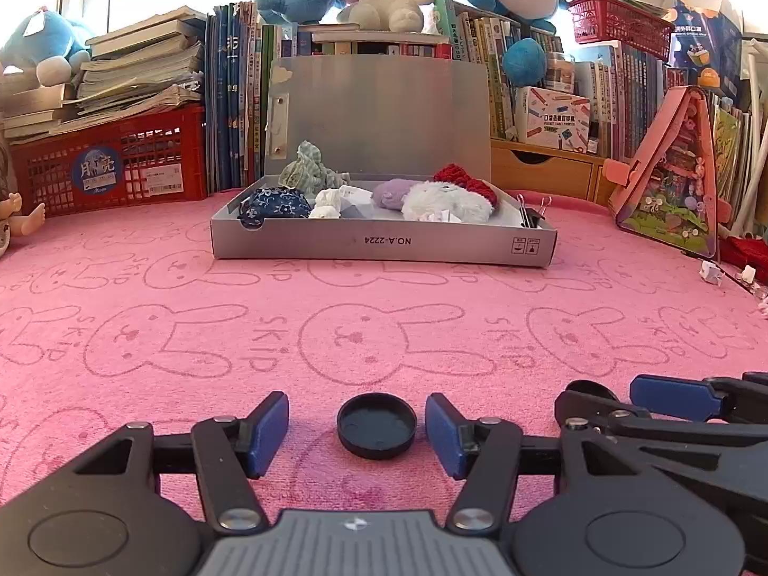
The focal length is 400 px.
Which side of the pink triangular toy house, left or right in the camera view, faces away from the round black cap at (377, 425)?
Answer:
right
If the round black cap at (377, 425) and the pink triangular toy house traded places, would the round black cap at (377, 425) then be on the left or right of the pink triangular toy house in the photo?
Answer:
right
